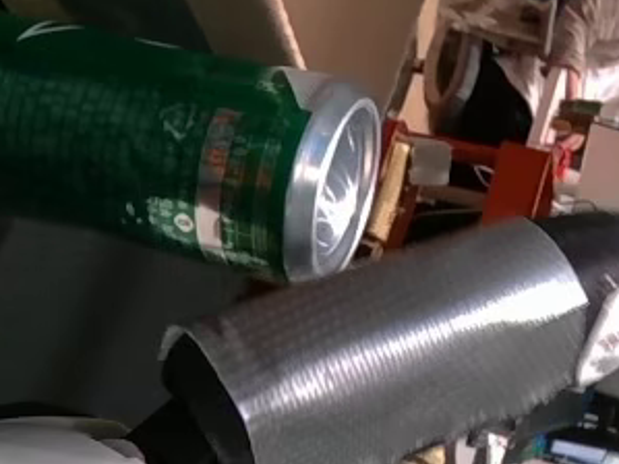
- farther from camera (the spot at pixel 199,160 vs the spot at pixel 44,305): the spot at pixel 44,305
- straight-line distance the spot at pixel 81,123 to the spot at pixel 330,79: 6 centimetres
- larger camera distance the spot at pixel 330,79 or the spot at pixel 470,9: the spot at pixel 470,9
- the spot at pixel 528,204 distance to camera: 138 centimetres
